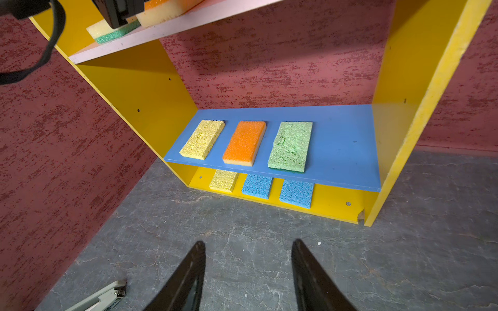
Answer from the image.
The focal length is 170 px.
How long does the pale yellow sponge seen at (196, 149) measure from end to end?
A. 9.7 in
B. 4.8 in
C. 6.8 in
D. 13.9 in
B
